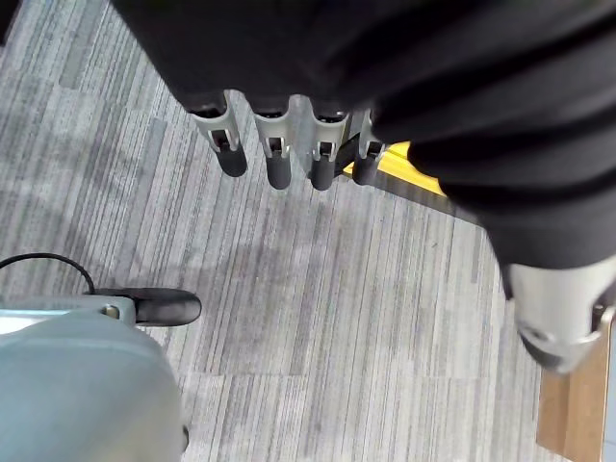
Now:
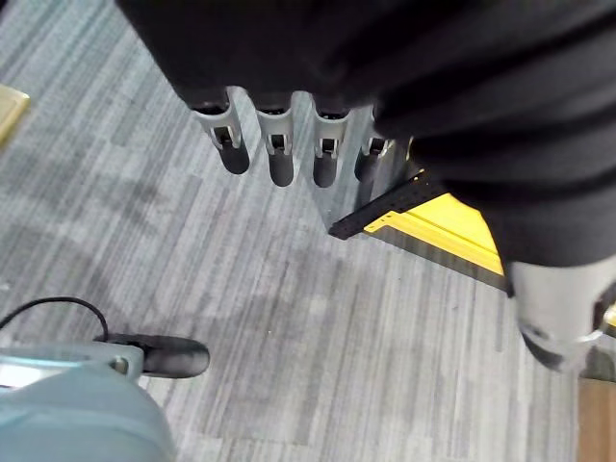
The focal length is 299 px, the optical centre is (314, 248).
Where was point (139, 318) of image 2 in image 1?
[124, 272]
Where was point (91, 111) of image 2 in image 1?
[33, 49]
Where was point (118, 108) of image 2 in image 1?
[61, 43]
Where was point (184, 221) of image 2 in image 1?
[155, 171]
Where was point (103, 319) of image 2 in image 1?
[87, 275]
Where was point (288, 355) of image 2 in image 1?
[277, 298]
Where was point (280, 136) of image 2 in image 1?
on the gripper
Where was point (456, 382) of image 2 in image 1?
[435, 311]
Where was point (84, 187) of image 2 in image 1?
[39, 138]
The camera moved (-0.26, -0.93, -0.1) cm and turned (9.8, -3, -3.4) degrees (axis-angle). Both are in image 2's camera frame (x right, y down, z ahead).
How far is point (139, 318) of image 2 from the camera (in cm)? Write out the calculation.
In image 1: (124, 272)
Lens distortion: small
With the camera's turn undone = (124, 272) rotated by (-9.8, 3, 3.4) degrees = (138, 312)
Disparity in y = 312 − 318 = -6 px, too small to triangulate
Estimated depth ≈ 57.5 cm
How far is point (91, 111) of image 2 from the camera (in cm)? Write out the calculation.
In image 1: (33, 49)
Lens distortion: small
With the camera's turn undone = (33, 49) rotated by (-9.8, 3, 3.4) degrees = (94, 109)
Disparity in x = 94 − 91 = 3 px, too small to triangulate
Estimated depth ≈ 62.2 cm
